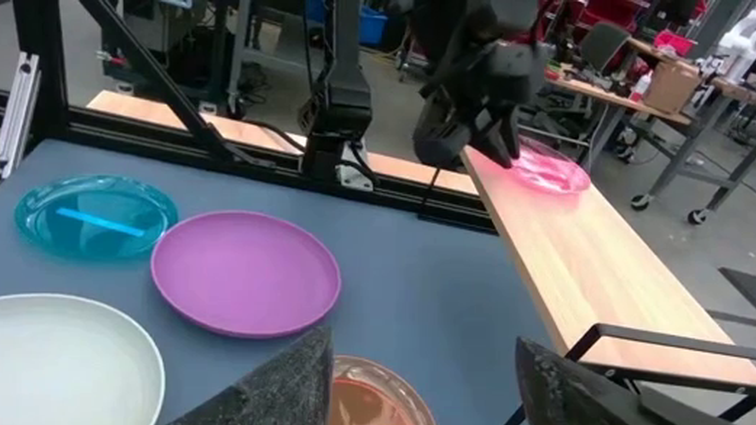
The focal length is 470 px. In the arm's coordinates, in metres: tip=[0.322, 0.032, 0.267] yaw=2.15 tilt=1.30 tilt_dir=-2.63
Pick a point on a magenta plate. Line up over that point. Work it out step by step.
Magenta plate: at (245, 273)
Spot straight below the gripper: below the picture
Offset right in the picture ≈ -0.085 m
Offset up in the picture ≈ 0.328 m
Picture right, in the arm's axes = (cos(yaw), sin(yaw)) = (cos(2.15), sin(2.15)) = (-0.547, 0.837)
Picture up, in the arm's axes = (-sin(yaw), cos(yaw)) = (-0.837, -0.547)
Move = offset right * picture right + offset up * picture up = -0.085 * (-0.547, 0.837) + 0.328 * (-0.837, -0.547) = (-0.228, -0.251) m
Target = tip + move = (0.322, 0.032) + (-0.228, -0.251) = (0.094, -0.219) m
Distance to move = sqrt((-0.228)^2 + (-0.251)^2) = 0.339 m
Already lined up (within 0.02 m)? 0.339 >= 0.02, so no
